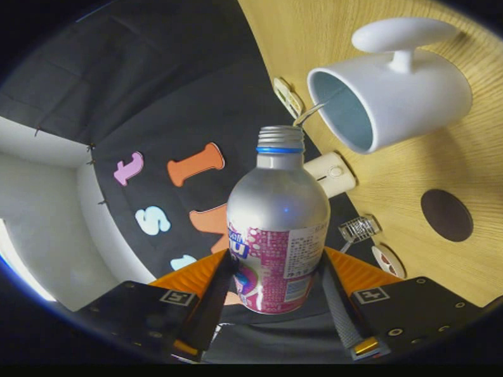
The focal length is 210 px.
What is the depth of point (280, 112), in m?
0.879
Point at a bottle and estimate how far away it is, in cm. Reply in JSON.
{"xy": [278, 209], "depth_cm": 10.1}
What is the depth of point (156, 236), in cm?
97.6
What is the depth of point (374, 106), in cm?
8.5
